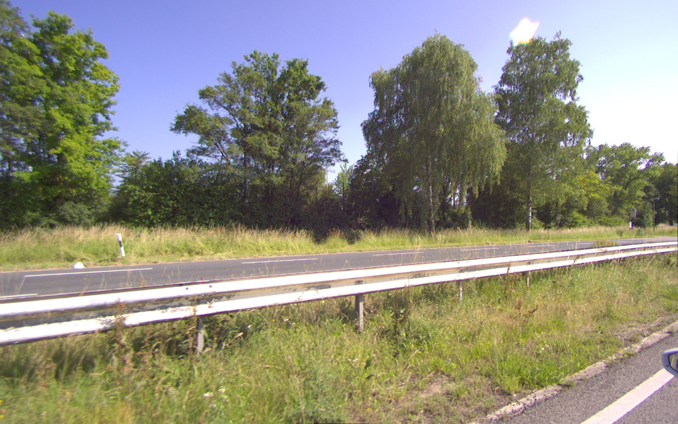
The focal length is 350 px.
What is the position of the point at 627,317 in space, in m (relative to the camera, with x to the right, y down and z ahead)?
(4.86, 1.68, 5.91)

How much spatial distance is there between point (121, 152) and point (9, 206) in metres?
6.91

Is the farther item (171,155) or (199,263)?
(171,155)

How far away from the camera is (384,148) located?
26442 mm

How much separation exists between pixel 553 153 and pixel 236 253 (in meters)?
28.1

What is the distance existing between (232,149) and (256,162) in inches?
85.6

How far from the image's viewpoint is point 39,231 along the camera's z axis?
19516mm

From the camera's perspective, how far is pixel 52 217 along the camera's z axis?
20.1 metres

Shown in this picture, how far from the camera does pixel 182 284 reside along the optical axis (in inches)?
374

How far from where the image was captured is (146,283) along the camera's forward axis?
10.1m

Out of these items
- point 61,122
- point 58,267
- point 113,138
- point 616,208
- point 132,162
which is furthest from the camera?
point 616,208

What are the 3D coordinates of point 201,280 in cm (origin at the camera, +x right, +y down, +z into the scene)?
(-418, 188, 1037)

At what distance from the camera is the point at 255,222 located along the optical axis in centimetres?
2685

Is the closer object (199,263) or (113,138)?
(199,263)

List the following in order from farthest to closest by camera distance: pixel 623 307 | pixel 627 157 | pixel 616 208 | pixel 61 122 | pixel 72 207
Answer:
pixel 616 208
pixel 627 157
pixel 72 207
pixel 61 122
pixel 623 307

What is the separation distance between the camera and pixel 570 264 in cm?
753

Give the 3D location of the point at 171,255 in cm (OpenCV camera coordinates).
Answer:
(-748, 172, 1527)

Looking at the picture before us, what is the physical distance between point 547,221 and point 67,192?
181ft

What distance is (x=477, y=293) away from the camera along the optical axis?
6145 mm

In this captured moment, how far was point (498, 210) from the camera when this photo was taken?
43.9 m

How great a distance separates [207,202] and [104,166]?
6631 millimetres

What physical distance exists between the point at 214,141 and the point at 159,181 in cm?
428

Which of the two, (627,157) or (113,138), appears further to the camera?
(627,157)
